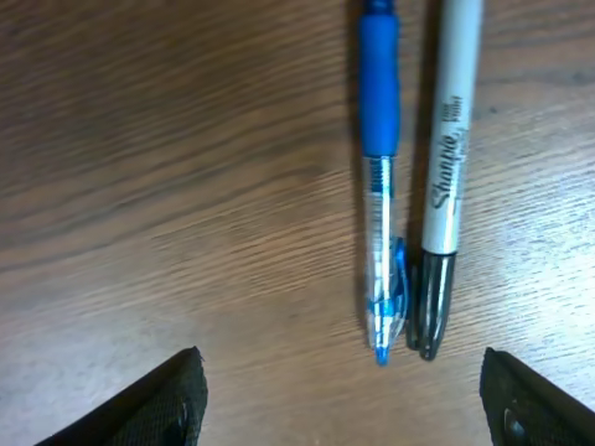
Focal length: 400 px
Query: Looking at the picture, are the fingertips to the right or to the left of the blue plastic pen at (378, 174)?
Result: Left
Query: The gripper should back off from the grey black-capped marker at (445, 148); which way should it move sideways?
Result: Left
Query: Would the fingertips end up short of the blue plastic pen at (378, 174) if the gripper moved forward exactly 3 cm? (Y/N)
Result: Y
